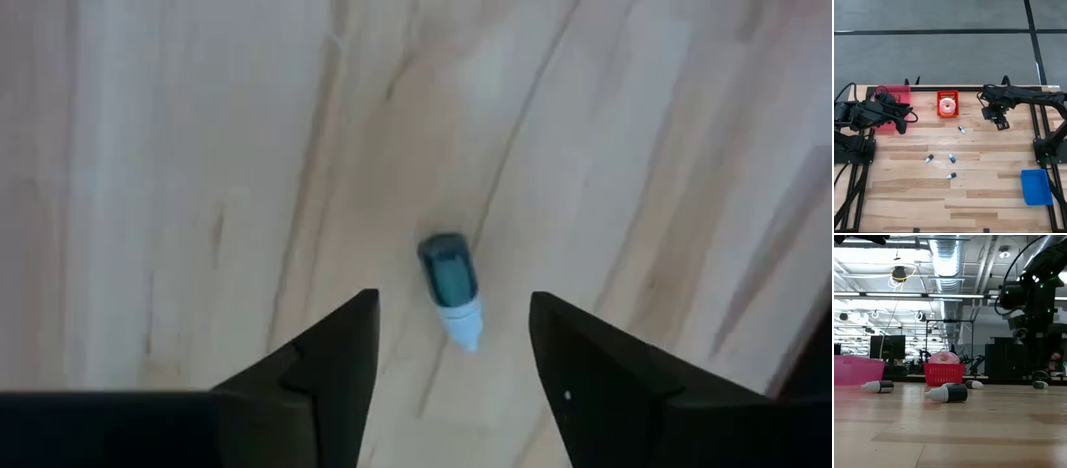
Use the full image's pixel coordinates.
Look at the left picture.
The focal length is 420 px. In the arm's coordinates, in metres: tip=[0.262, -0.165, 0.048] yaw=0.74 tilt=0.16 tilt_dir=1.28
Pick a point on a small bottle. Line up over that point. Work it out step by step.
Small bottle: pixel (452, 289)
Spot straight below the gripper: (428, 254)
Error right in the picture ≈ 0.008 m
Error up in the picture ≈ -0.012 m
Picture right, in the arm's axes = (cos(yaw), sin(yaw)) = (cos(0.74), sin(0.74)) = (0.738, 0.674)
Picture up, in the arm's axes = (-sin(yaw), cos(yaw)) = (-0.674, 0.738)
Move = error right × picture right + error up × picture up = 0.008 × (0.738, 0.674) + (-0.012) × (-0.674, 0.738) = (0.014, -0.003) m
New position = tip + move = (0.262, -0.165) + (0.014, -0.003) = (0.276, -0.168) m
Distance to move = √(0.014² + (-0.003)²) = 0.014 m
Lined up to begin with (within 0.02 m)? 0.014 < 0.02, so yes
